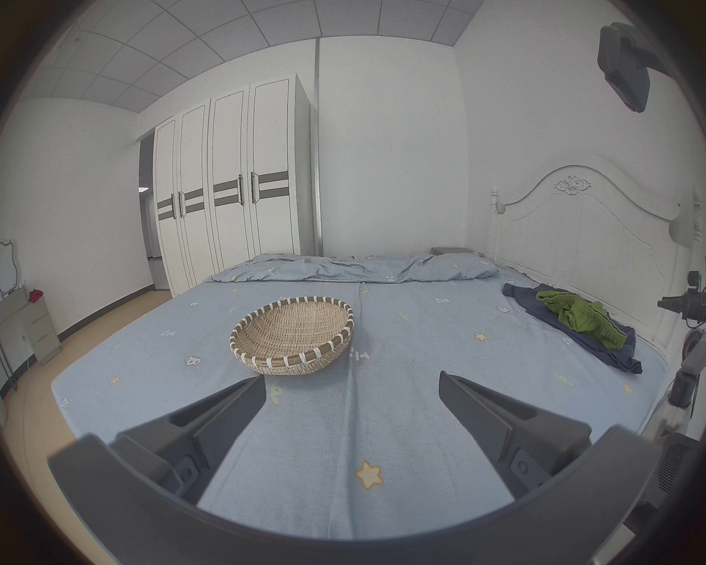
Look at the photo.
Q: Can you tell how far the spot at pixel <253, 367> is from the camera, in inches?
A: 11.4 inches
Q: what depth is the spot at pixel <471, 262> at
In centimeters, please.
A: 96.9 centimeters
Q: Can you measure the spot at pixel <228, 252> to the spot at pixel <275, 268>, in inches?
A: 32.0 inches
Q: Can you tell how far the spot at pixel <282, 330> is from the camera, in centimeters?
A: 49.4 centimeters
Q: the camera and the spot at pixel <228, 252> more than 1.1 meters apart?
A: Yes
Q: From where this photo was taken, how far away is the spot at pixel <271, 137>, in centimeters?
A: 114.4 centimeters
